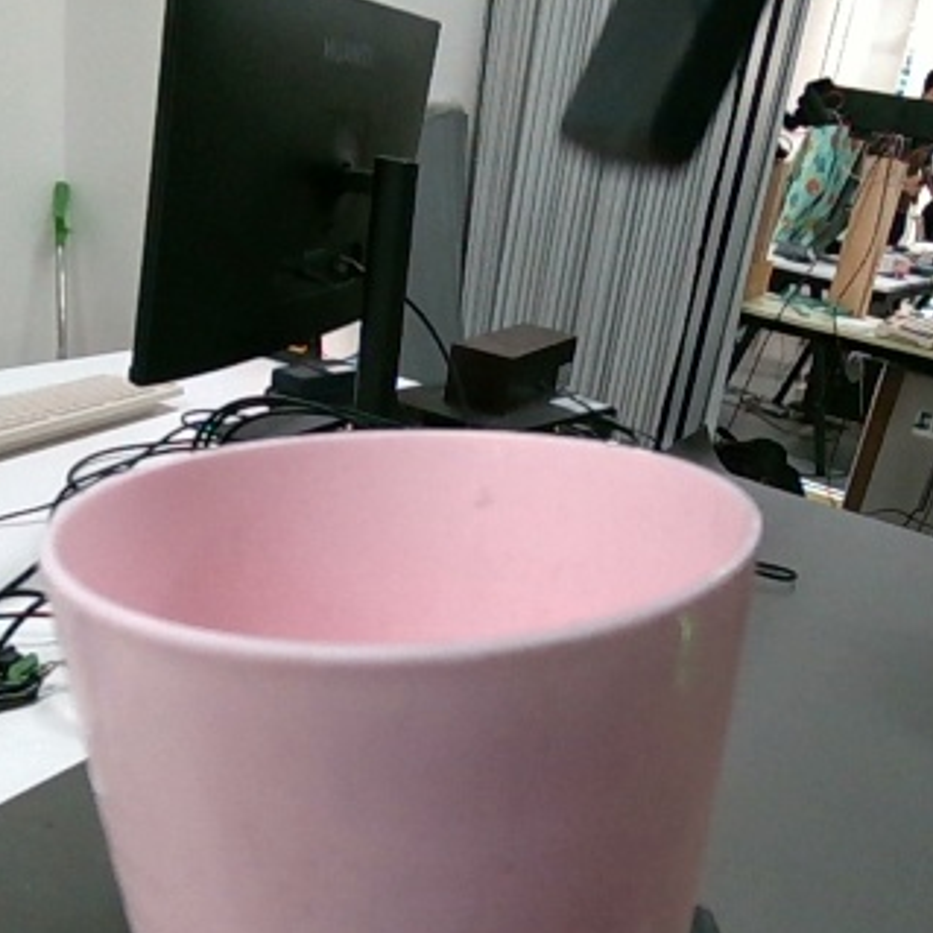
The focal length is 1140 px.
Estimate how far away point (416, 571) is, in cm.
14.9
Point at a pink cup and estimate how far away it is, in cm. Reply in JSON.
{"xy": [402, 680], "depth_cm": 8.5}
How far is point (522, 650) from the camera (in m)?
0.09
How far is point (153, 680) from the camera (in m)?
0.09
